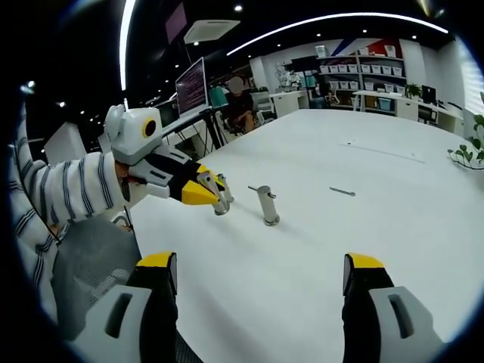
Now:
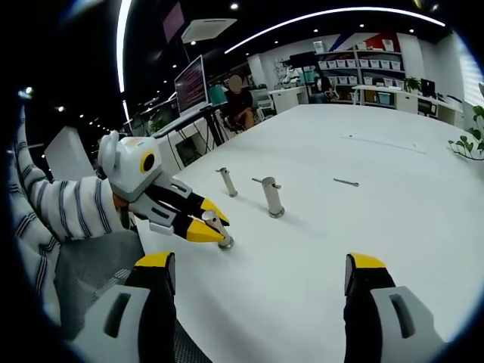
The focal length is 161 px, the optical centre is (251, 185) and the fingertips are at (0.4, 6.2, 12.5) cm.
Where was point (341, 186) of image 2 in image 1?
[337, 195]
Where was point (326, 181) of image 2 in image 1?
[322, 190]
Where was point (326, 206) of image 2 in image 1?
[321, 214]
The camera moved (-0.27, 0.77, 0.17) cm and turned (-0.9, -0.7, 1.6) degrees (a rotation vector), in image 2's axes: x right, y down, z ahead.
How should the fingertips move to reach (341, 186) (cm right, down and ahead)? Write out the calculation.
Match in image 1: (337, 195)
Lens distortion: too large to triangulate
Depth ≈ 26.1 cm
Right of the camera ≈ 16.4 cm
Down from the camera ≈ 0.2 cm
From the fingertips = (right, down, depth) − fingertips = (16.4, 0.2, 26.1) − (0.4, 6.2, 12.5) = (16.0, -6.0, 13.6) cm
Is that point where the fingertips would close? no
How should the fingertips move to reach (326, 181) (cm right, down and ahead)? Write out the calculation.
Match in image 1: (322, 190)
Lens distortion: small
With the camera's turn undone = (322, 190) rotated by (0.9, 0.7, -1.6) degrees = (324, 185)
Disparity in y = 185 − 181 = 4 px, too small to triangulate
Depth ≈ 28.4 cm
Right of the camera ≈ 14.2 cm
Down from the camera ≈ -0.6 cm
From the fingertips = (right, down, depth) − fingertips = (14.2, -0.6, 28.4) − (0.4, 6.2, 12.5) = (13.8, -6.8, 15.9) cm
Is that point where the fingertips would close? no
